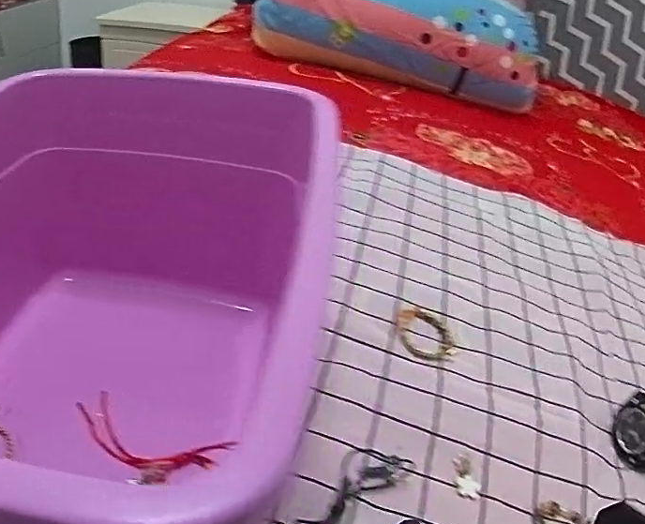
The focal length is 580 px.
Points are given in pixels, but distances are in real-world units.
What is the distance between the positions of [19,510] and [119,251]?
0.377 metres

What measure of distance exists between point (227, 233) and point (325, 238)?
0.227 m

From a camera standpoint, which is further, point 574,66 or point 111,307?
point 574,66

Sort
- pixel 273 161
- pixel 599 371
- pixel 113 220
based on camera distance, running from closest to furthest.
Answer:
1. pixel 273 161
2. pixel 113 220
3. pixel 599 371

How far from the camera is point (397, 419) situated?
1.363 ft

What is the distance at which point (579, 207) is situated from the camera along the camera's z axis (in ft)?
2.934

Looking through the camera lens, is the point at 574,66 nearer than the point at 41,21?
Yes

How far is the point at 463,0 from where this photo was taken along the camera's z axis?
110.1cm

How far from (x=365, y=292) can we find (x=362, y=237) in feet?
0.331

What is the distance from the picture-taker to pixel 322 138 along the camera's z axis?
0.329 m

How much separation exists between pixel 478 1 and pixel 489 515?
1056mm

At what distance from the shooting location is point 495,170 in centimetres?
92.8

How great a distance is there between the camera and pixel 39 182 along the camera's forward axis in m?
0.420

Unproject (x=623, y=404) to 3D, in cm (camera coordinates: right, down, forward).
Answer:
(28.4, 11.0, 46.4)

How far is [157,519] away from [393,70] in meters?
1.191

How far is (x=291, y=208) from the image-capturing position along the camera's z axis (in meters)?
0.416

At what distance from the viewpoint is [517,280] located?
2.077 feet

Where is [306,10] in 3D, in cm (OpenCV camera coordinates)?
(-0.4, -52.7, 113.5)

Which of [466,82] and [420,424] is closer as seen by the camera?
[420,424]

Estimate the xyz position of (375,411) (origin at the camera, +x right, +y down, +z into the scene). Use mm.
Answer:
(42, 108, 417)

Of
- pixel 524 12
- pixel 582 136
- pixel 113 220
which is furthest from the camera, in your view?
pixel 582 136

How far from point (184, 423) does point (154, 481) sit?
0.169 ft

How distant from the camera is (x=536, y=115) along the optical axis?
52.44 inches
